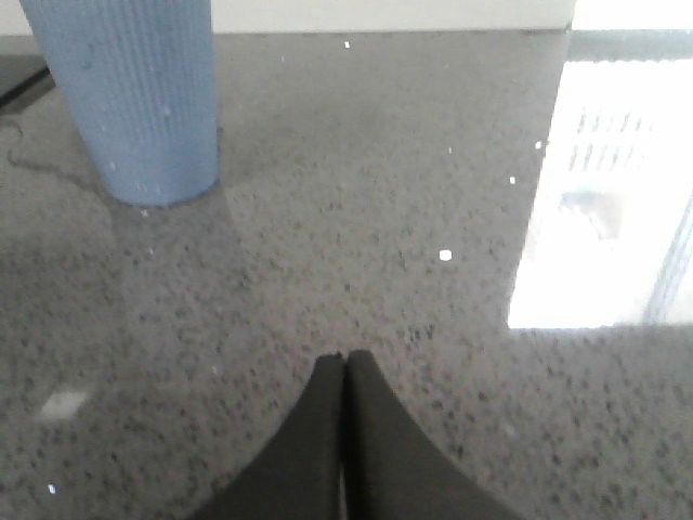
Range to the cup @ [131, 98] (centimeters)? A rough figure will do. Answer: 22 centimeters
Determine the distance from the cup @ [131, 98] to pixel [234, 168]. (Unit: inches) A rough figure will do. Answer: 3 inches
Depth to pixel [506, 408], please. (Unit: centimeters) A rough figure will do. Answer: 16 centimeters
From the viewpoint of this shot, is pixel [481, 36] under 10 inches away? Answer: no
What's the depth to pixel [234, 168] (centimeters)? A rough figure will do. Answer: 29 centimeters
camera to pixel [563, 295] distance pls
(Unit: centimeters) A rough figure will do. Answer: 21 centimeters
